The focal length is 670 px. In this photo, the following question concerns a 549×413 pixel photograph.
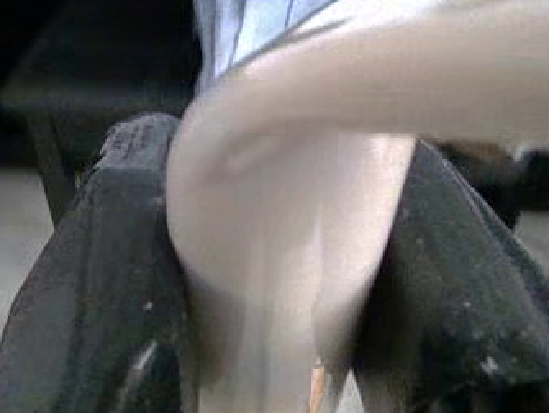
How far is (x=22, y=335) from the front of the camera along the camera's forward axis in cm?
5.9

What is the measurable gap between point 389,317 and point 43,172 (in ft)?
2.47

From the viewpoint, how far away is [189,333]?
2.65 inches

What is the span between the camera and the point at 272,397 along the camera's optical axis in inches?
3.10

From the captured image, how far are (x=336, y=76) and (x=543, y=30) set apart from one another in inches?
0.69

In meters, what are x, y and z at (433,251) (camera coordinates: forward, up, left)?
(0.067, -0.004, -0.015)

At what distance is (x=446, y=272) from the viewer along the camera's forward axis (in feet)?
0.21

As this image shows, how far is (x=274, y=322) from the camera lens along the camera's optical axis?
68 mm

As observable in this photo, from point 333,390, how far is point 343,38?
0.04m

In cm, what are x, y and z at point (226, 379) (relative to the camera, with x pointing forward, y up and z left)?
(7.7, -2.0, 0.6)

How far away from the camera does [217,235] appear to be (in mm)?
61

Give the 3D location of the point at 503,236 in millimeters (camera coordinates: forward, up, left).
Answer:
(70, -3, -23)

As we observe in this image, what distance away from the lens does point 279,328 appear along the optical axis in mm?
68

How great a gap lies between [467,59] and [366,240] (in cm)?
1.8

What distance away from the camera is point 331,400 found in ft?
0.28

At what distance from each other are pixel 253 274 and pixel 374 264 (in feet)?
0.04

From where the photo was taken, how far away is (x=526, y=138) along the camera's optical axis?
6.1 cm
